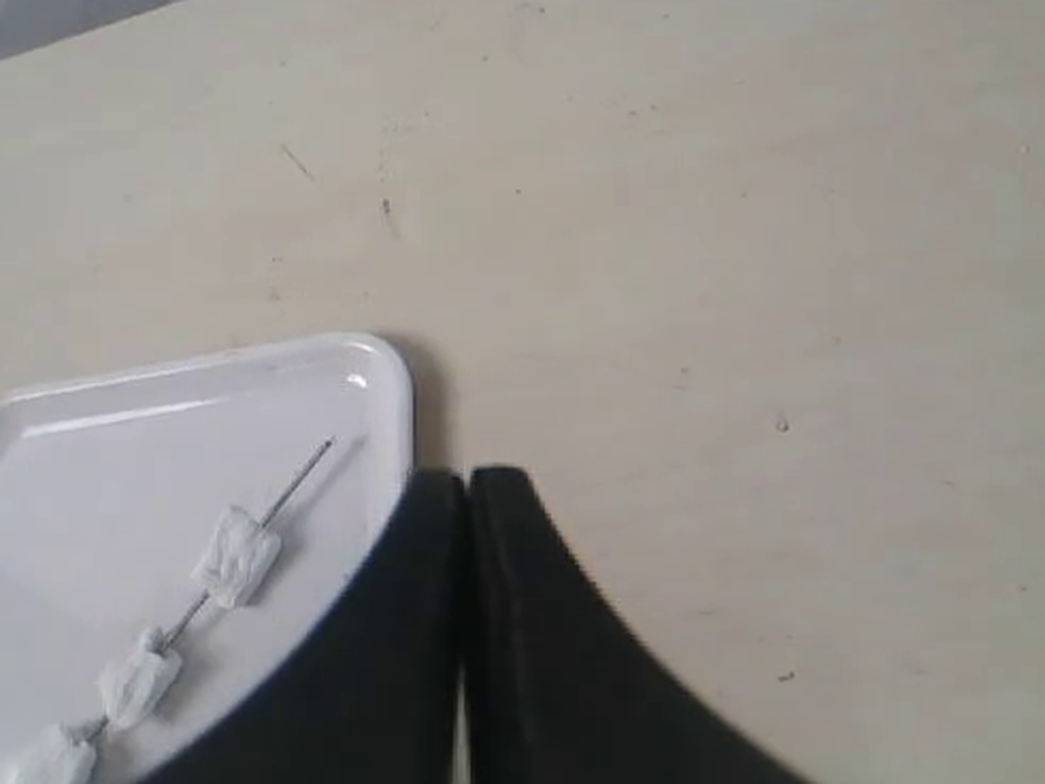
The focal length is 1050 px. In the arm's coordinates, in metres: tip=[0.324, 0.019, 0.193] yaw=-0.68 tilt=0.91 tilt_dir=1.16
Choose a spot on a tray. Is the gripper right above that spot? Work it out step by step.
Tray: pixel (86, 488)
Spot straight below the gripper: (695, 733)
Error right in the picture ≈ -0.223 m
Error up in the picture ≈ 0.090 m
Picture right, in the arm's axes = (cos(yaw), sin(yaw)) = (cos(-0.68), sin(-0.68)) = (0.778, -0.629)
Picture up, in the arm's axes = (-sin(yaw), cos(yaw)) = (0.629, 0.778)
Move = error right · picture right + error up · picture up = -0.223 · (0.778, -0.629) + 0.090 · (0.629, 0.778) = (-0.117, 0.210) m
New position = tip + move = (0.324, 0.019) + (-0.117, 0.210) = (0.207, 0.229) m
Distance to move = √((-0.117)² + 0.210²) = 0.240 m
Lined up (within 0.02 m)? 0.240 ≥ 0.02, so no
